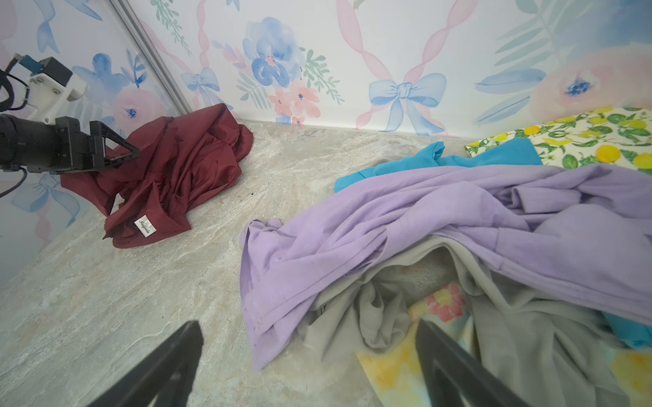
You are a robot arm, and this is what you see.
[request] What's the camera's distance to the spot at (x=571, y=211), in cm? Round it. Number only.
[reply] 22
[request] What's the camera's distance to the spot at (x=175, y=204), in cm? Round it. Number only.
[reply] 46
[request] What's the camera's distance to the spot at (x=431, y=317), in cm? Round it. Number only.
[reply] 26
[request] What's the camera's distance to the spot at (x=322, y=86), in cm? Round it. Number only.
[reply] 52
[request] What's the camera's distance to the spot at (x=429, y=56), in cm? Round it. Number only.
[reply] 40
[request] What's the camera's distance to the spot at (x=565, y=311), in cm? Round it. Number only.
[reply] 21
